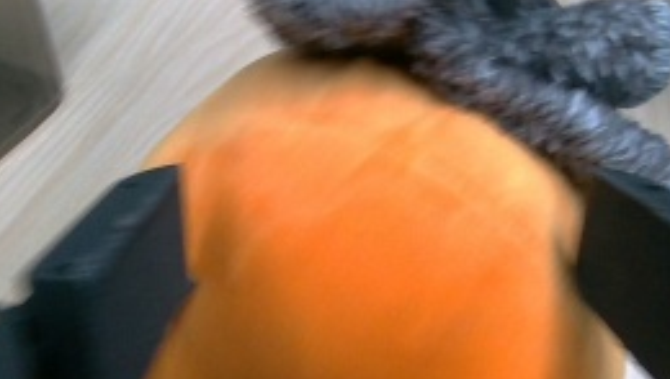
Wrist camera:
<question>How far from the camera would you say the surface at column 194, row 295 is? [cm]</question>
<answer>9.6 cm from the camera.</answer>
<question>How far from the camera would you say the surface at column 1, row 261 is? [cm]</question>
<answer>22.0 cm from the camera.</answer>
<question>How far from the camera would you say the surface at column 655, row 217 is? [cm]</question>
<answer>7.6 cm from the camera.</answer>
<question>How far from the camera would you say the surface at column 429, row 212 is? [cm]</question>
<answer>10.0 cm from the camera.</answer>
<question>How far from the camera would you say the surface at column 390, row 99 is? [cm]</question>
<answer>10.9 cm from the camera.</answer>
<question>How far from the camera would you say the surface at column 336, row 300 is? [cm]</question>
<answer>10.0 cm from the camera.</answer>
